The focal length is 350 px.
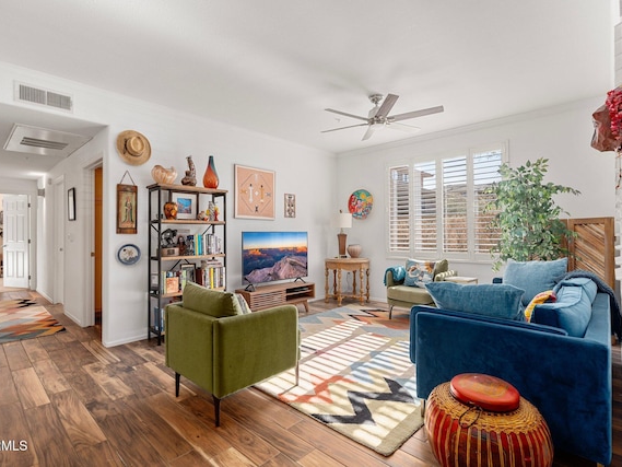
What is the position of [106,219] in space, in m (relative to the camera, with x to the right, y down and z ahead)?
(-2.14, -0.15, 3.57)

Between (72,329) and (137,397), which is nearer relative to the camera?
(137,397)

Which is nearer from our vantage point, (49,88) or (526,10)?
(526,10)

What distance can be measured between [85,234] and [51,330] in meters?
1.21

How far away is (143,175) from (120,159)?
29 centimetres

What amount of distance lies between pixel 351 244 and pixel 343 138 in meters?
1.93

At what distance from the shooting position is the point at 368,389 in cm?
261

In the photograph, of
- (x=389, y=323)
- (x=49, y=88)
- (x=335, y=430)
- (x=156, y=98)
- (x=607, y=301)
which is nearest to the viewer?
(x=335, y=430)

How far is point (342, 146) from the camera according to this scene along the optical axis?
5899 mm

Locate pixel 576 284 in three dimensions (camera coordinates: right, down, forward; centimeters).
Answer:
(199, 39, 268)

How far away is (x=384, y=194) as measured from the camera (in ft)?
19.1

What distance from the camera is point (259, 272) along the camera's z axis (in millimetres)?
4886

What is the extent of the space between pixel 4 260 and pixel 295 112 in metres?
7.36

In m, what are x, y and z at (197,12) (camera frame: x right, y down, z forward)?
(-0.76, -1.48, 2.31)

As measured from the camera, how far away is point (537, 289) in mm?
3277

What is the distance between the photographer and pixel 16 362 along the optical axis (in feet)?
10.1

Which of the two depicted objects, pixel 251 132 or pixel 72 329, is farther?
pixel 251 132

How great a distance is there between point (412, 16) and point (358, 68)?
747 mm

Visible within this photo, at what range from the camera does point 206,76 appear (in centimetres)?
322

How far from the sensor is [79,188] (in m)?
4.48

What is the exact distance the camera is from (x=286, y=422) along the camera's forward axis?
2.15 meters

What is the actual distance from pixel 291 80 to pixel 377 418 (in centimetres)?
293

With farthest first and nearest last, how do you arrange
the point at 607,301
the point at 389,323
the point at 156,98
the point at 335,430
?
the point at 389,323
the point at 156,98
the point at 607,301
the point at 335,430
